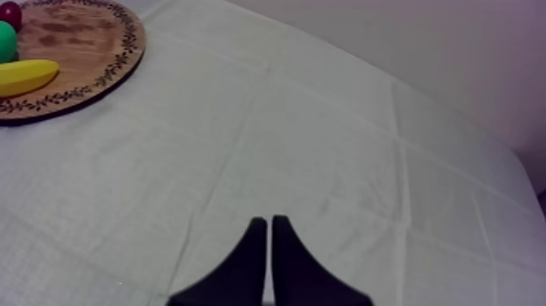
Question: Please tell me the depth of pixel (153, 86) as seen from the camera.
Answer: Depth: 39.0 cm.

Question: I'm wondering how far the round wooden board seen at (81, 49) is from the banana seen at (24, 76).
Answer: approx 11.7 cm

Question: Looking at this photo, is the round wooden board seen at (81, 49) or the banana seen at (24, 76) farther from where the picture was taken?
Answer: The round wooden board sits farther back.

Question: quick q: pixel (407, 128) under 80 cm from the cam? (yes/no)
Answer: yes

